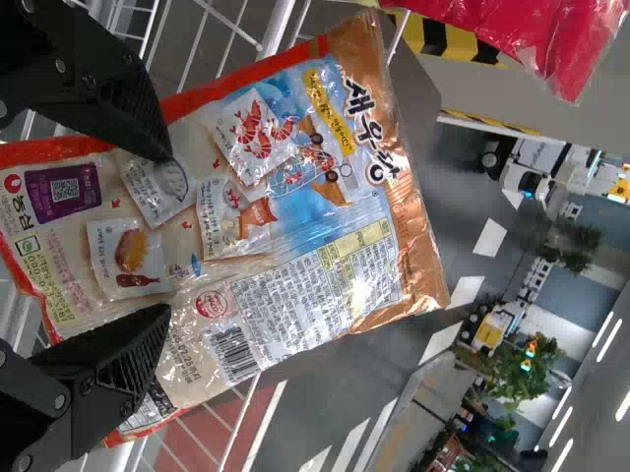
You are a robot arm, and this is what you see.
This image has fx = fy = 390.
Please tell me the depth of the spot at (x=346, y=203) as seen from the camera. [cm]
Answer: 19.5 centimeters
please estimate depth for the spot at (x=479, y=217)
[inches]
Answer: 197.6 inches
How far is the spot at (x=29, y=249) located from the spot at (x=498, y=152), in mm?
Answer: 4289 millimeters
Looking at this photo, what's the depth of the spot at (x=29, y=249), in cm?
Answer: 17.8 centimeters
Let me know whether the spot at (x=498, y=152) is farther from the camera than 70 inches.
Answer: yes
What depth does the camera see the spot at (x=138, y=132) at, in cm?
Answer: 15.2 centimeters
